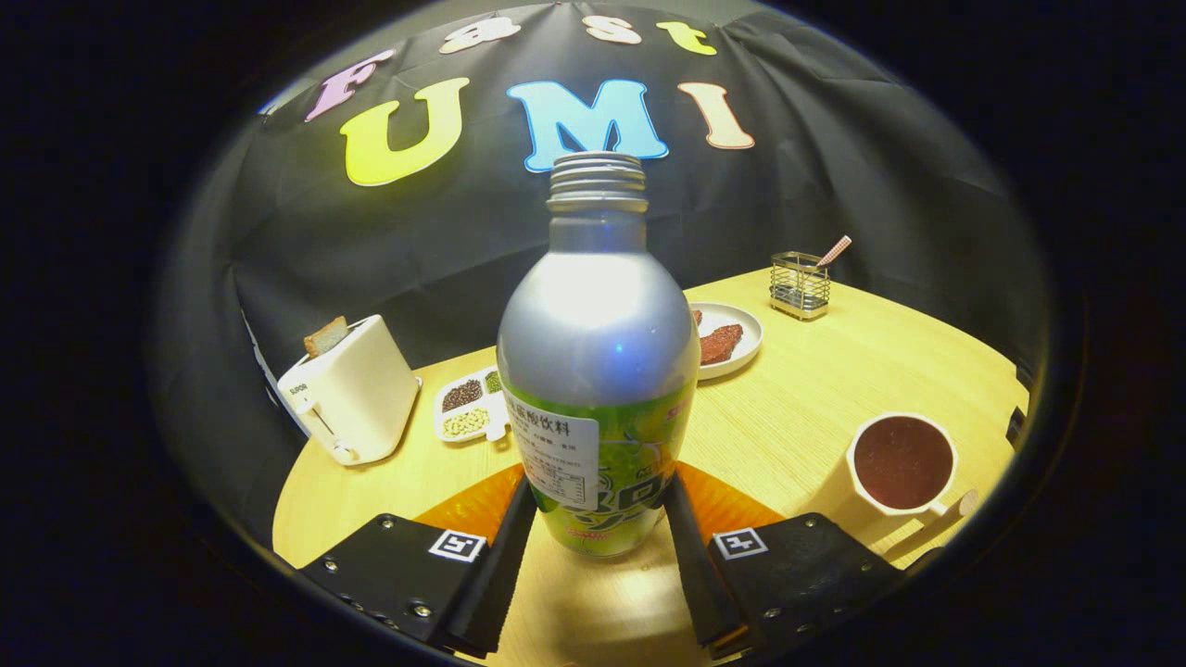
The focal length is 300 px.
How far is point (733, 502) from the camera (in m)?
0.094
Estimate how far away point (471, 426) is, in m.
0.266
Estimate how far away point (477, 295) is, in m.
0.555
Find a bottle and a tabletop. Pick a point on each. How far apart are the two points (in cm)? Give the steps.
Bottle: at (597, 371), depth: about 6.9 cm
Tabletop: at (816, 388), depth: about 22.7 cm
Offset in the image plane: about 20.2 cm
Depth offset = 22.7 - 6.9 = 15.8 cm
Distance = sqrt(offset in the image plane^2 + depth offset^2) = sqrt(20.2^2 + 15.8^2) = 25.6 cm
